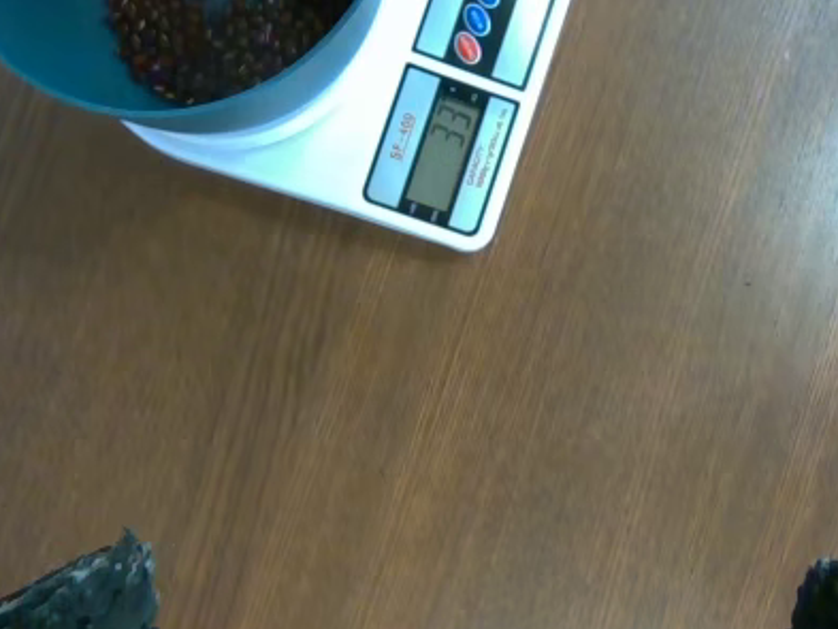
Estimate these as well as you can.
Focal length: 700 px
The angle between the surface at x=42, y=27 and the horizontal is 76 deg.
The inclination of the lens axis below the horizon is 81 deg.
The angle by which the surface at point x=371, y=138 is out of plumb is 85 deg.
